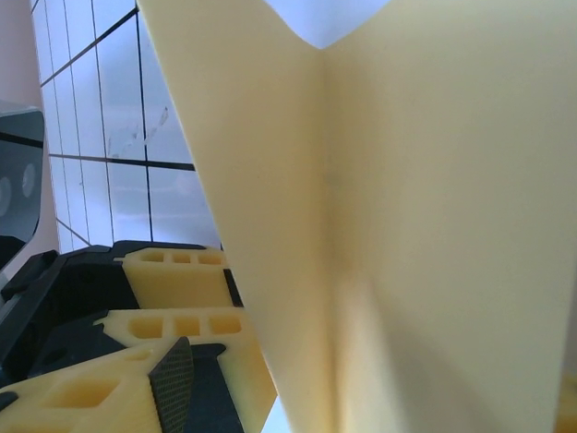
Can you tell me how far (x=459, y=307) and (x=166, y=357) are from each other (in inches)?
2.98

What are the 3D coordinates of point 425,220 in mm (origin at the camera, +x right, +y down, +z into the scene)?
(39, 1, 103)

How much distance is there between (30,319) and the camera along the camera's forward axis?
10.7cm

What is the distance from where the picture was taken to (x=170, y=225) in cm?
23.9

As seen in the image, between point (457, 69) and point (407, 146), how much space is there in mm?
23

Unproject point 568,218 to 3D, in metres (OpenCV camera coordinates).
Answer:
(0.061, 0.000, 0.078)

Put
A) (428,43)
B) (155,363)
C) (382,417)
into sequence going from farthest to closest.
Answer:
1. (382,417)
2. (428,43)
3. (155,363)

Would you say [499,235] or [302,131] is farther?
[302,131]

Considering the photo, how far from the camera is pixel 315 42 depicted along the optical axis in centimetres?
12.6

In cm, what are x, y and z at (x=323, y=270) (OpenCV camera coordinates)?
(1.2, 1.9, 12.9)

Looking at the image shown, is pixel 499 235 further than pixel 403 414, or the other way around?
pixel 403 414

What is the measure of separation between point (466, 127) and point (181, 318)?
9.9cm

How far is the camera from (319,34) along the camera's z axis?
0.407 ft

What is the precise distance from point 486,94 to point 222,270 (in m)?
0.110

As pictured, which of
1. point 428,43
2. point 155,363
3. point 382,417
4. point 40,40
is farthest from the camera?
point 40,40

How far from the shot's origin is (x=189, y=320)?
116 mm

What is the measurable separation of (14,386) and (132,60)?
0.792 ft

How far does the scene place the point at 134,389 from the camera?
6.5cm

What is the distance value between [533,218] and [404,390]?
64mm

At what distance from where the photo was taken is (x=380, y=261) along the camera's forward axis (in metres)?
0.115

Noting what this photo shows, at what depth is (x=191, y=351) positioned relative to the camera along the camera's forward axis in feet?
0.327

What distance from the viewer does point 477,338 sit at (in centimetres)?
9.5

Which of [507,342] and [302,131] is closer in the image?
[507,342]
